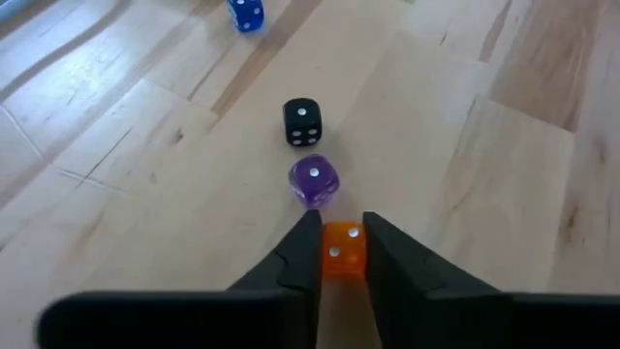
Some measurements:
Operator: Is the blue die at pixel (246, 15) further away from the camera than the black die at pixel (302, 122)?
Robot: Yep.
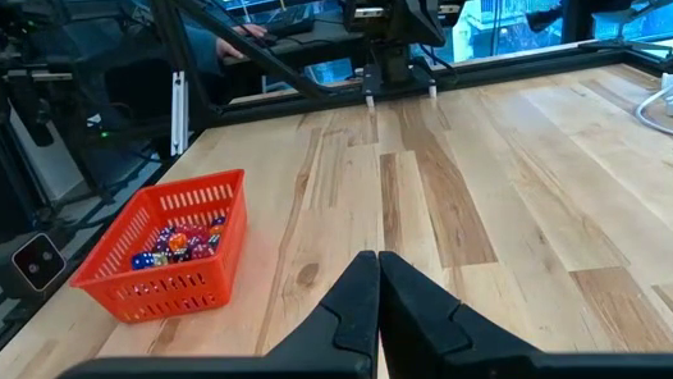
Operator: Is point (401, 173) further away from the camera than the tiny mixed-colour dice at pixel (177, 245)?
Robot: Yep.
